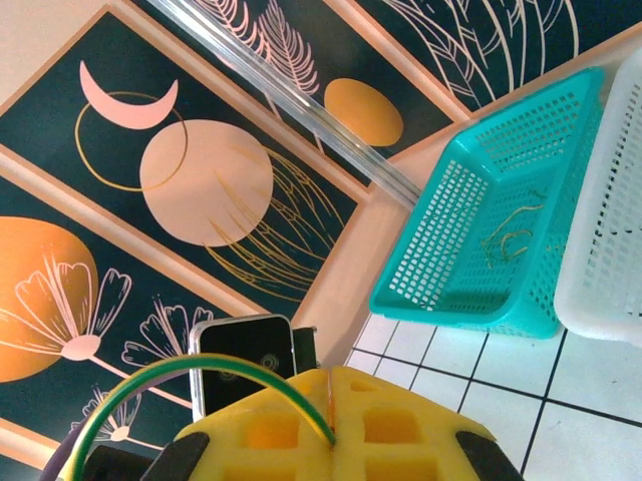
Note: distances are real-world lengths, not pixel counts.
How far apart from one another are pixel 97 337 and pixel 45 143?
1.109 feet

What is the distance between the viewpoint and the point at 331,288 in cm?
84.5

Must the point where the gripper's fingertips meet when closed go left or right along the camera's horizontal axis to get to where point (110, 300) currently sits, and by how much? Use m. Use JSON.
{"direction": "left", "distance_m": 0.364}

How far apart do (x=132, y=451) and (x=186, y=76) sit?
0.69 meters

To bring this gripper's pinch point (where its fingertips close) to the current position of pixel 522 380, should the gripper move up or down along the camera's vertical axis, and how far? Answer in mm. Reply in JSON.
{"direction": "down", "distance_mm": 113}

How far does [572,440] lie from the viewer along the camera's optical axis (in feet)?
1.16

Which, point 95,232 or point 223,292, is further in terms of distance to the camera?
point 223,292

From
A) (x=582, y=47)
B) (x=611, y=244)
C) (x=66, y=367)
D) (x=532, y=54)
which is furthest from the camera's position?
(x=66, y=367)

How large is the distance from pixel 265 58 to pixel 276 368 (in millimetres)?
757

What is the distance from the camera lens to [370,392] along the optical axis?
78mm

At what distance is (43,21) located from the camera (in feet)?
2.22

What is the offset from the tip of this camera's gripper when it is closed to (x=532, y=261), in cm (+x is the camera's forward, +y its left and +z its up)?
(27.6, -19.6, 1.9)

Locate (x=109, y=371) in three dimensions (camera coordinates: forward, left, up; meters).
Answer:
(0.666, 0.358, -0.215)

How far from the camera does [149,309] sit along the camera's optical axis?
70.2 centimetres

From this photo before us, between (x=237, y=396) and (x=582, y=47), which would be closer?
(x=237, y=396)

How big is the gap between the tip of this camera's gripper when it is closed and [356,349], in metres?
0.68

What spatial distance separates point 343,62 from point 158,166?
0.39 m

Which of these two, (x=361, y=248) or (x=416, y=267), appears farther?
(x=361, y=248)

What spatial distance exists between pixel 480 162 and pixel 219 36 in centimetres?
55.6

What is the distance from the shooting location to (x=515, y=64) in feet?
1.78

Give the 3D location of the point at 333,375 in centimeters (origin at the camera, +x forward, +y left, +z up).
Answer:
(8.4, -0.3, -2.8)

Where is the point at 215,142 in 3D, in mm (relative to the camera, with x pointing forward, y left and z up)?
(779, 208, 201)

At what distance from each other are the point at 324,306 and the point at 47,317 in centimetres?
49.3

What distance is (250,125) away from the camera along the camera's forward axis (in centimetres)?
81.1

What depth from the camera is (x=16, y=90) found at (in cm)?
65.1

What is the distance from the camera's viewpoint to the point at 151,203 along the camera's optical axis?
2.366ft

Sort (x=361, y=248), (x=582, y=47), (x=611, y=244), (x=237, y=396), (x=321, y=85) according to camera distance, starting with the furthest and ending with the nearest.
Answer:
(x=361, y=248) > (x=321, y=85) > (x=582, y=47) > (x=611, y=244) > (x=237, y=396)
